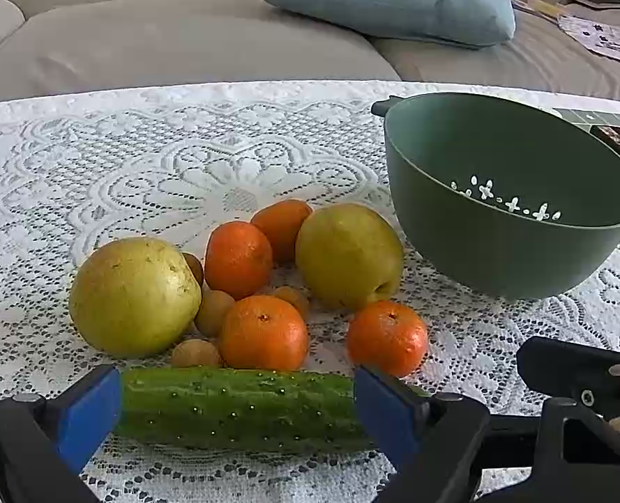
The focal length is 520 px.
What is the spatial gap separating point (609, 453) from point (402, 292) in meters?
0.262

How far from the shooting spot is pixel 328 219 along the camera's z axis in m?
0.294

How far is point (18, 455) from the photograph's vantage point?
0.070 meters

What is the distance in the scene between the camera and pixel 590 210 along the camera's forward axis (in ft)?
1.239

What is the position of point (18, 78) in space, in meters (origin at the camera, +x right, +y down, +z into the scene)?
(-0.419, -0.257, 0.644)

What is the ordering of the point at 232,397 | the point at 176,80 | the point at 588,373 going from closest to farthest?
the point at 588,373 < the point at 232,397 < the point at 176,80

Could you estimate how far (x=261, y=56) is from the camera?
2.341 feet

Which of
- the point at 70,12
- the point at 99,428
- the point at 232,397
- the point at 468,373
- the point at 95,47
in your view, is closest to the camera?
the point at 99,428

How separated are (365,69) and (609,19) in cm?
94.7

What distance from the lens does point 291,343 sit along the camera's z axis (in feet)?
0.845

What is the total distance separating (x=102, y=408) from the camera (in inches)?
4.51

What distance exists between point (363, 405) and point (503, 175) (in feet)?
1.166

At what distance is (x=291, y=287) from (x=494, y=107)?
25.3 cm

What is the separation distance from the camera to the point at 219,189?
41.5 centimetres

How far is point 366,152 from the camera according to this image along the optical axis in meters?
0.493

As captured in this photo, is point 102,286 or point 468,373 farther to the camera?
point 468,373

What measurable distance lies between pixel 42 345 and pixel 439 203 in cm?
24.8

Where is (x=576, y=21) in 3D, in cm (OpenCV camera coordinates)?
(67.1, -55.1, 106.5)

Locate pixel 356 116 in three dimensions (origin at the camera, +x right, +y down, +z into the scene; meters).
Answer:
(0.053, -0.147, 0.559)

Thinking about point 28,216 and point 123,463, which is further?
point 28,216

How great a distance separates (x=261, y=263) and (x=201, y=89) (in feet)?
1.217

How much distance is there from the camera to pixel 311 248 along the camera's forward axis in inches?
11.59

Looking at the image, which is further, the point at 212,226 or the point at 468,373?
the point at 212,226
